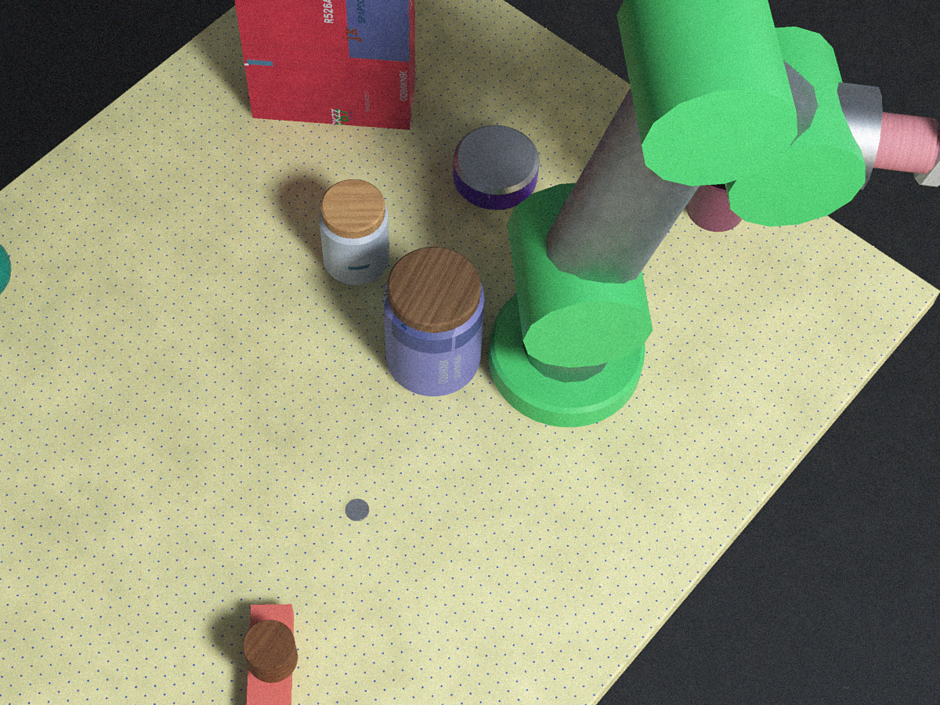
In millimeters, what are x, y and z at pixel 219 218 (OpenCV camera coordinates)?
(-247, -132, 1531)

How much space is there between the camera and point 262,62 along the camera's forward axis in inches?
59.61

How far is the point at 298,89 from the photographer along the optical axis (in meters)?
1.55

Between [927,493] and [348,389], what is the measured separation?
39.02 inches

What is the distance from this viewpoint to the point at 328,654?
1314 mm

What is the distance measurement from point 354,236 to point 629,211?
0.33 metres

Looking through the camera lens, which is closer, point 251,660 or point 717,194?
point 251,660

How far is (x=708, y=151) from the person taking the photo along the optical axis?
1092 mm

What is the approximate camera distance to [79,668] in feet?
4.27

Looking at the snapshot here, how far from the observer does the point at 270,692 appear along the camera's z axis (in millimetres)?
1269

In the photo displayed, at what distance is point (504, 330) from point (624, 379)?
0.12 meters

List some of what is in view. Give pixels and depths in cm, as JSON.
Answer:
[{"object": "jar", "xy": [433, 321], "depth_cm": 132.8}]

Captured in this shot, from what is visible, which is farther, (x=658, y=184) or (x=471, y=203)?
(x=471, y=203)

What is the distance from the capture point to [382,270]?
1492mm

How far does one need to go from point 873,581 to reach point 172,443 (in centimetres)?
103.3

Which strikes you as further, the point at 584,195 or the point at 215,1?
the point at 215,1

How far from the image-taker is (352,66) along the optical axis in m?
1.51

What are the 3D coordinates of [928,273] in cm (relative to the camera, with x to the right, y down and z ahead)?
(67.0, -11.5, 226.9)
